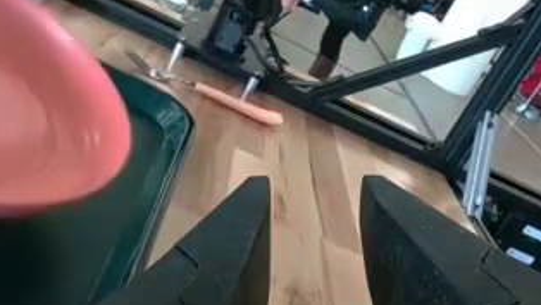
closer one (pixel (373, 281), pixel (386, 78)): pixel (373, 281)
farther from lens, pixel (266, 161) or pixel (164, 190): pixel (266, 161)
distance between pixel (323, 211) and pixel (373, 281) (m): 0.445
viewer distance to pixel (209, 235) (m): 0.079
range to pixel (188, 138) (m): 0.488
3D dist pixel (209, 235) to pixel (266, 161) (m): 0.499
